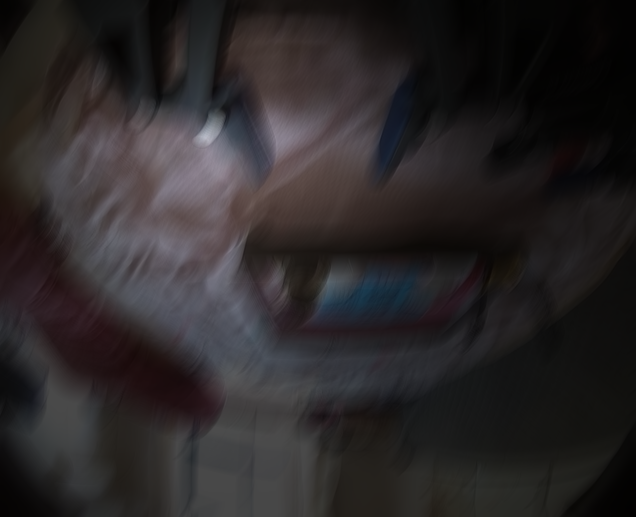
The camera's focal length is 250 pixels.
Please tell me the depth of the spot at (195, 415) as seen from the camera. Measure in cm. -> 70.7
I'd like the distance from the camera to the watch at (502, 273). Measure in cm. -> 22.2
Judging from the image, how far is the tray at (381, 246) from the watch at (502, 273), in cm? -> 16.2
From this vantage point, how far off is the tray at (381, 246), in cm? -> 20.8
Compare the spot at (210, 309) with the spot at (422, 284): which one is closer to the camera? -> spot at (422, 284)
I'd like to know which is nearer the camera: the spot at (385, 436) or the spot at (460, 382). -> spot at (460, 382)
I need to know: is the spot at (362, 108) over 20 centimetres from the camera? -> no
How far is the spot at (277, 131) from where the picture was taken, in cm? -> 14.4
